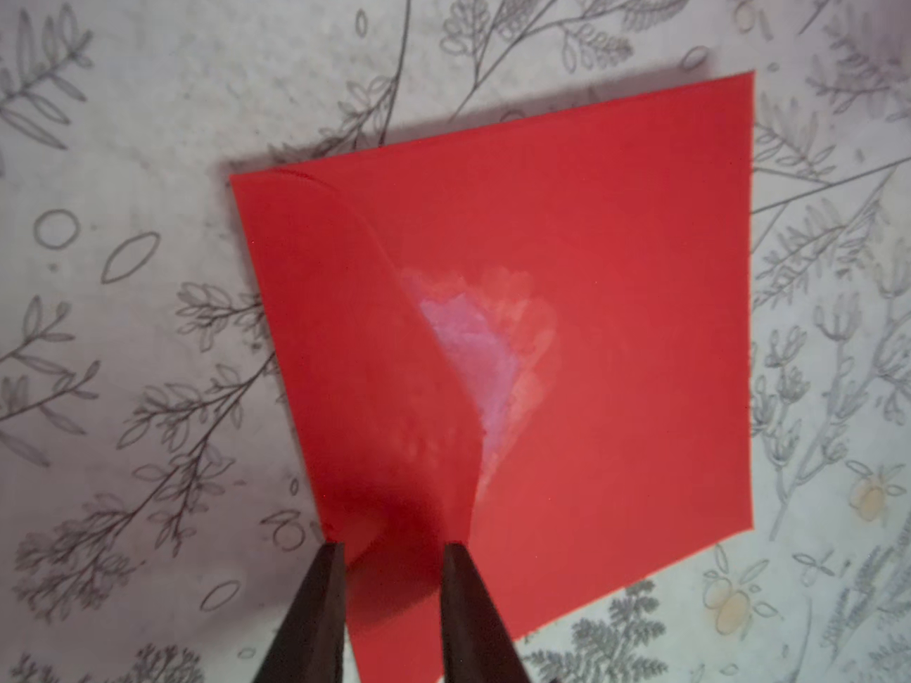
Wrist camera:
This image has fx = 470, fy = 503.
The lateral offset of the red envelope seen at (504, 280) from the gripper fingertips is 1.9 centimeters to the right.
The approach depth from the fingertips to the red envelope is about 2.1 centimeters.
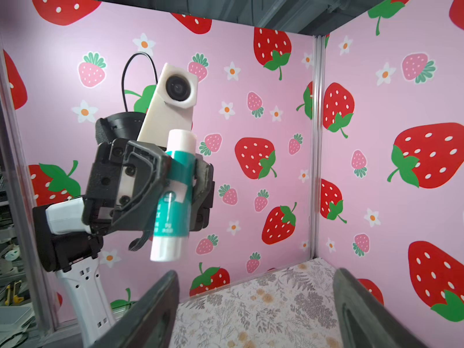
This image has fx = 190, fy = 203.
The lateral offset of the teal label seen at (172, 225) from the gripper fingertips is 4.5 centimeters to the left.
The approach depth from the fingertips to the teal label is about 1.9 centimeters.
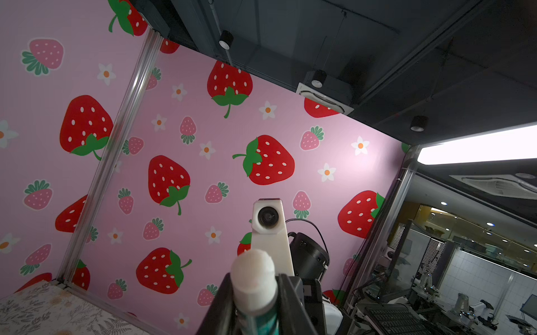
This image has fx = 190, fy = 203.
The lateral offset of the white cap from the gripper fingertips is 0.3 centimeters to the left.
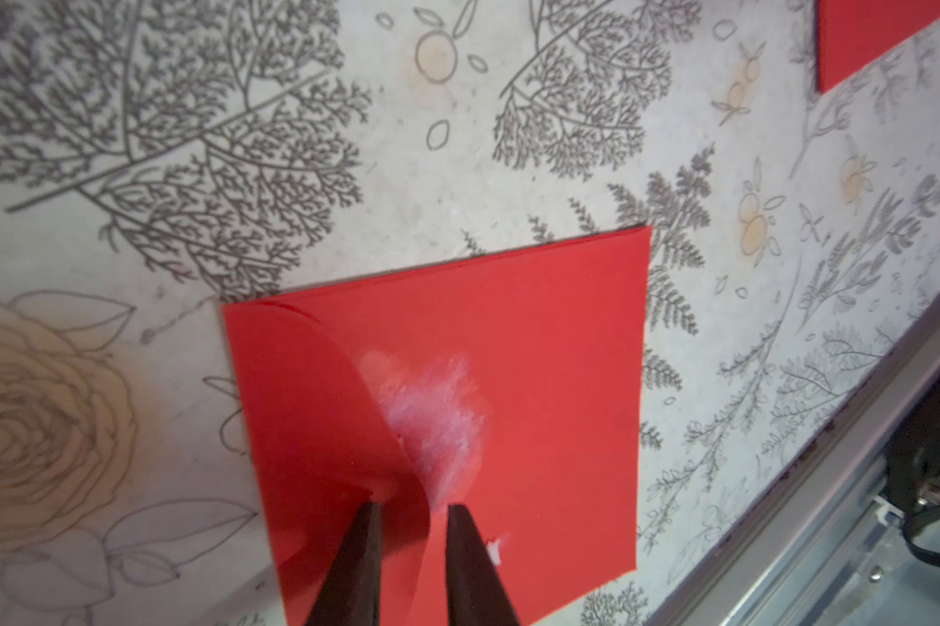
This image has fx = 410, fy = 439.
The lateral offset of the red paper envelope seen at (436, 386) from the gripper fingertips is 0.3 centimeters to the right.
